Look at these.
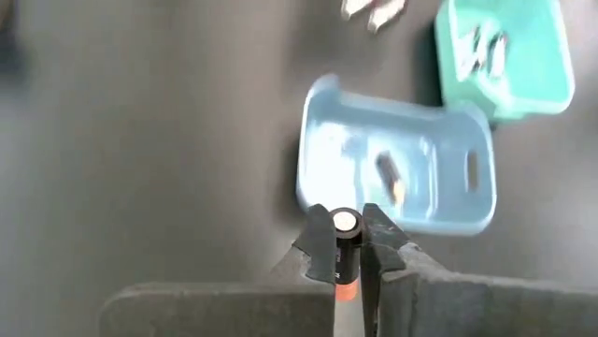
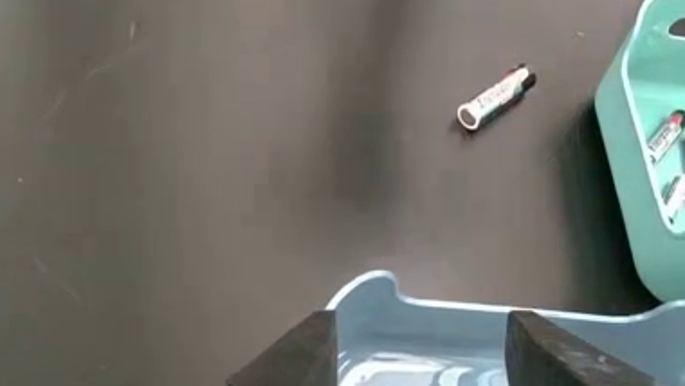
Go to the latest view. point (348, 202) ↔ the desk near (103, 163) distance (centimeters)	10.5
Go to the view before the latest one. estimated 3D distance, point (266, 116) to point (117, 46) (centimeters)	14.5
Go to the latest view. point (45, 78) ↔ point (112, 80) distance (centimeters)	2.8
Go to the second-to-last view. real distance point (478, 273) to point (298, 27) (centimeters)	29.4
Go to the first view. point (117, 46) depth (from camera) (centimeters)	26.5
